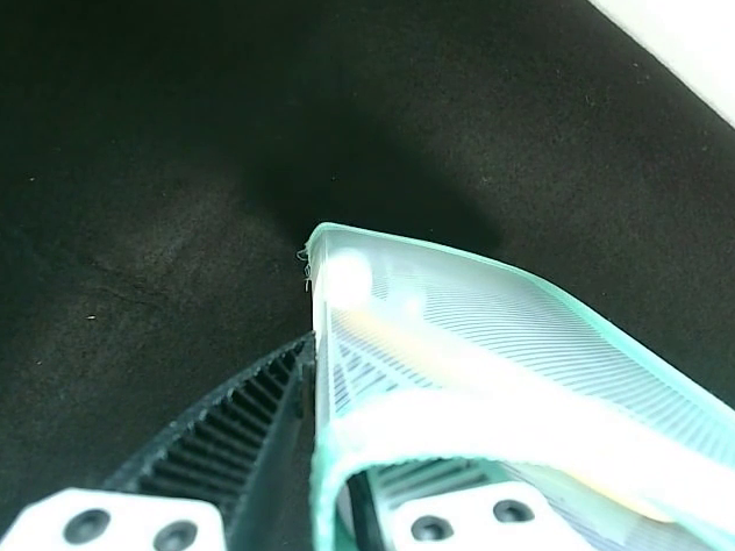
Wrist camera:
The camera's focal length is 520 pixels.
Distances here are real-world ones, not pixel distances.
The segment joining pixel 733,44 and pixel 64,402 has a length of 30.4 centimetres.
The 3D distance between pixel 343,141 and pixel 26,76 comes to 11.3 centimetres.
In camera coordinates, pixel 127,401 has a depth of 20.4 centimetres.
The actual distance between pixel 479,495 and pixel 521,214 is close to 15.5 centimetres.
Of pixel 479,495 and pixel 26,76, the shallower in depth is pixel 479,495.
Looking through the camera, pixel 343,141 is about 20.0 centimetres away.
